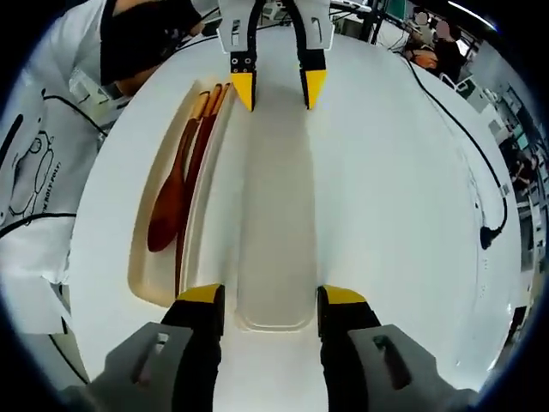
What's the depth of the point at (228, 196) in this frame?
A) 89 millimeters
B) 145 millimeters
B
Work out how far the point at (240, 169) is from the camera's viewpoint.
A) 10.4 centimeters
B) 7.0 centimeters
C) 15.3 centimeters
C
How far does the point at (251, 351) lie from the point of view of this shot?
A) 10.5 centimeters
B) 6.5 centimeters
A
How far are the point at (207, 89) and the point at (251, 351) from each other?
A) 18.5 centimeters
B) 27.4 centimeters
B
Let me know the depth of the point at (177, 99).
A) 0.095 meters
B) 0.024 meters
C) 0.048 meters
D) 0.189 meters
D
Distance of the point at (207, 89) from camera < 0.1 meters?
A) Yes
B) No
B
